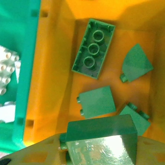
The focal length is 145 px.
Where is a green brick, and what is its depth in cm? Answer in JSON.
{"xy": [102, 147], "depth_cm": 7.7}
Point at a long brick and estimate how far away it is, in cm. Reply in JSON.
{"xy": [93, 49], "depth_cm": 17.5}
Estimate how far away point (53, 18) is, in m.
0.121
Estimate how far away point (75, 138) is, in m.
0.076
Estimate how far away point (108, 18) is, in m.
0.157
